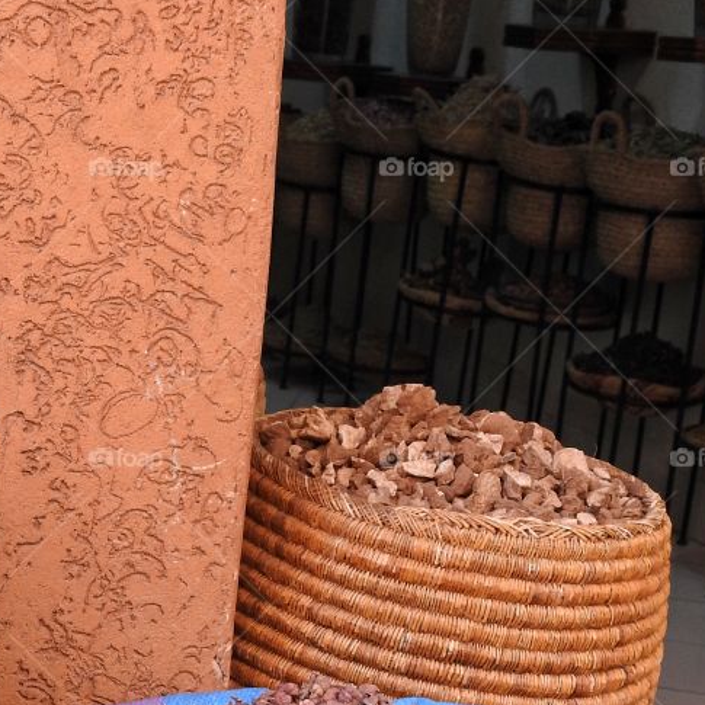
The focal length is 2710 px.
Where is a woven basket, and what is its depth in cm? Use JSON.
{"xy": [454, 605], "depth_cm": 237.1}
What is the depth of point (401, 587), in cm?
238.7
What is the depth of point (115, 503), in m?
2.335
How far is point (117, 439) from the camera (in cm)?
231.6
